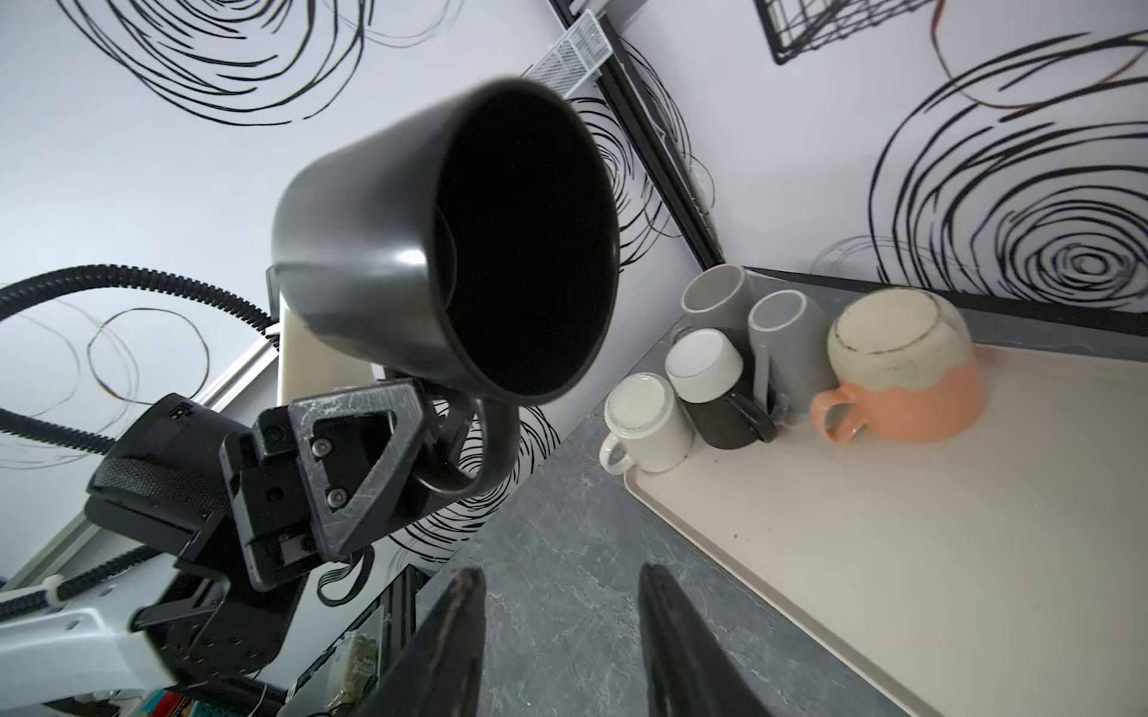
Q1. Which direction would be a mistaken instruction for sliding from the orange mug @ (903, 359) over to the black-and-white mug @ (711, 377) in this image, right or left?
A1. right

Q2. Suppose the image is rotated so its right edge becomes the top edge. Would the orange mug @ (903, 359) be below or above the black-and-white mug @ (711, 377)?
A2. above

Q3. Were the grey mug @ (787, 324) exchanged with an item placed at the very middle of the picture, in which direction, right or left, would the grey mug @ (787, 324) be carried?
A3. left

